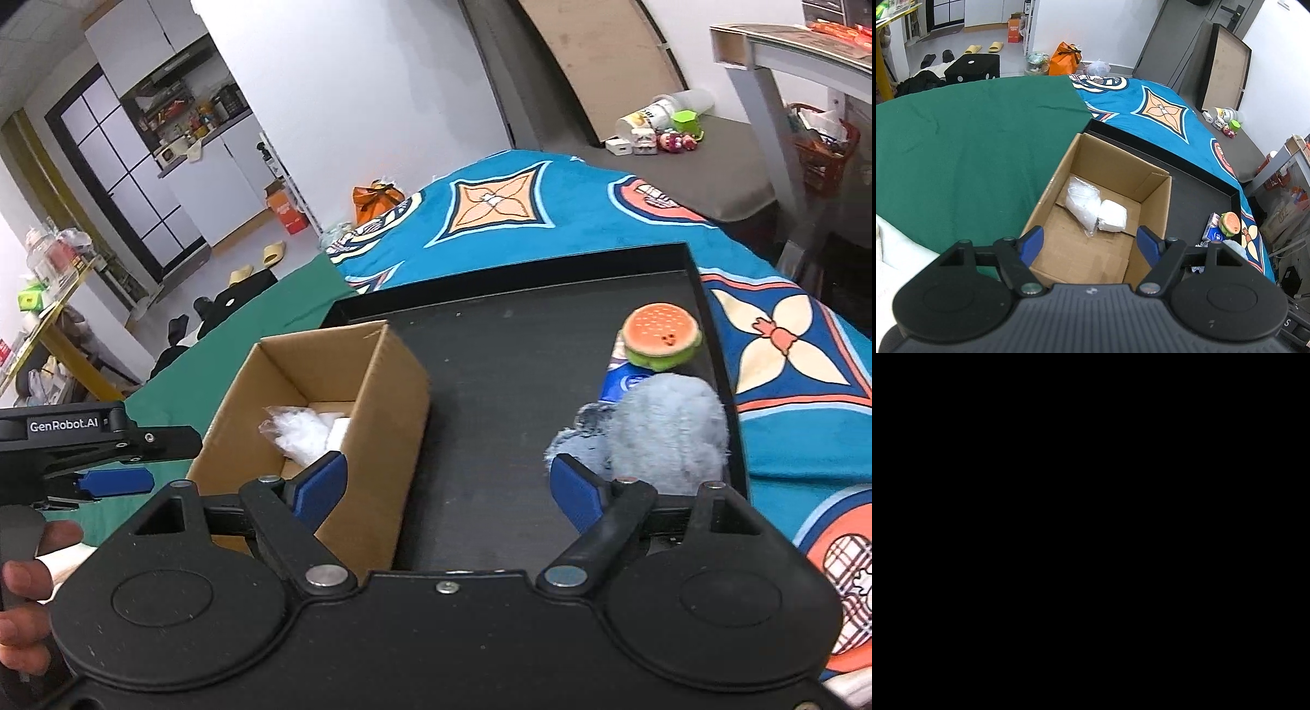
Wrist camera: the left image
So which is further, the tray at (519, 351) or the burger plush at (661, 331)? the tray
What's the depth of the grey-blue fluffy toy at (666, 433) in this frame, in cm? 20.0 cm
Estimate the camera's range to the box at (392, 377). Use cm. 30.0 cm
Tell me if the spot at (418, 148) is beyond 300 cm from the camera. no
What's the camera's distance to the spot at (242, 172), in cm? 226.5 cm
